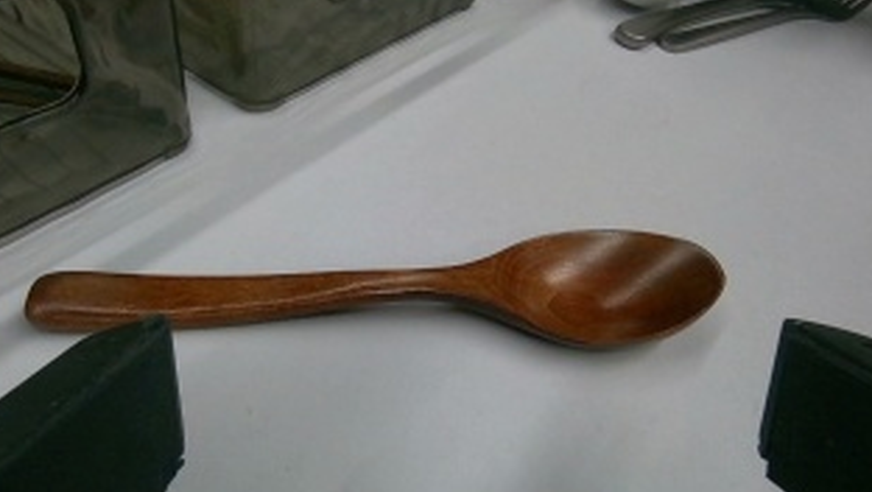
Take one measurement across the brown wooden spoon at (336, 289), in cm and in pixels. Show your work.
True size ≈ 18.2 cm
Edges: (32, 289), (722, 289)
Size in pixels = 722 - 32 = 690 px
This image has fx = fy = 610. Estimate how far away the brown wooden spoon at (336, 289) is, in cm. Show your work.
Distance from the camera = focal length * true size / size in pixels = 610 * 18.2 / 690 = 16.1 cm
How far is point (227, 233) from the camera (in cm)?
18.1
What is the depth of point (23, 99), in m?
0.200
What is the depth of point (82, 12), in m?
0.148
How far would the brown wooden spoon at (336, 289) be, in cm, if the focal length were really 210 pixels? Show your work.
Distance from the camera = focal length * true size / size in pixels = 210 * 18.2 / 690 = 5.5 cm
